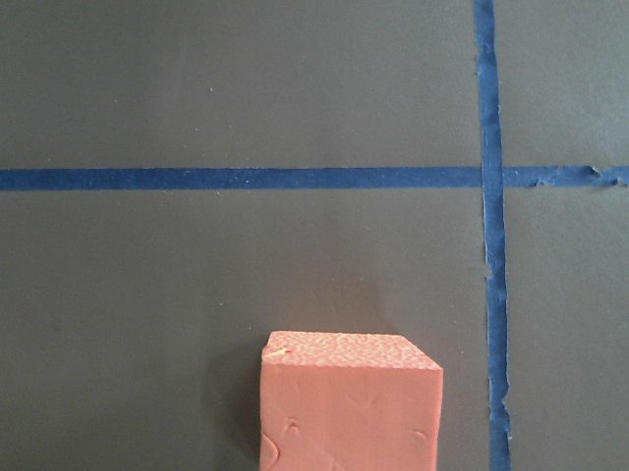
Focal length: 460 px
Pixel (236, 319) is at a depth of 0.205 meters.
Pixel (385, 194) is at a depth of 0.210 meters.
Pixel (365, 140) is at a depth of 0.211 meters.
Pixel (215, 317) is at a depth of 0.204 meters.
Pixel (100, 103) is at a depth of 0.207 meters.
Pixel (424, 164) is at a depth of 0.211 meters.
